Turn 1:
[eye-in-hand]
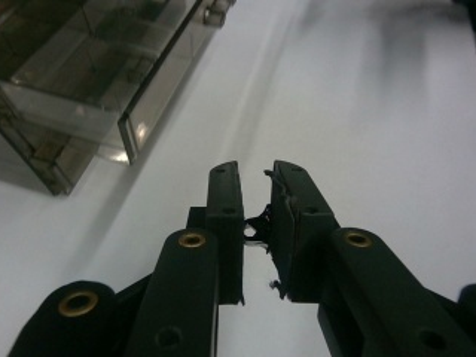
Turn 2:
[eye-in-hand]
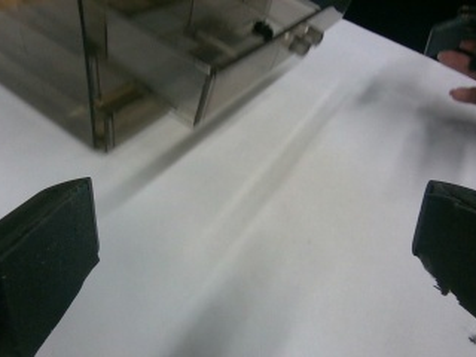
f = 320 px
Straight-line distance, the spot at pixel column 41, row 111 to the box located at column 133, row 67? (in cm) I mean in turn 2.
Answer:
11.1
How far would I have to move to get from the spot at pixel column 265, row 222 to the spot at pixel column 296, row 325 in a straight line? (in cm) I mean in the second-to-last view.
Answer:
11.2
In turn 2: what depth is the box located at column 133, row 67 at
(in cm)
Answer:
16.0
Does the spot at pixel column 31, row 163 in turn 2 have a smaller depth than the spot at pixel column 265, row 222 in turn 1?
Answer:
no
